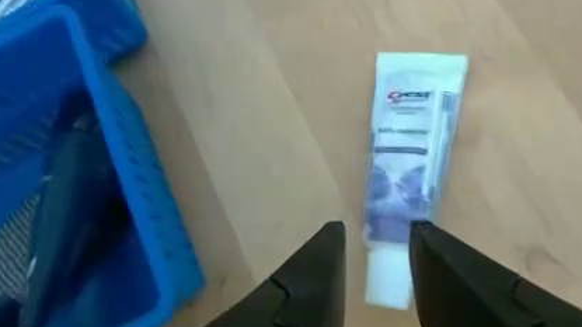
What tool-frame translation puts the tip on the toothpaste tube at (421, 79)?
right 2.5 centimetres, up 2.3 centimetres and forward 8.4 centimetres
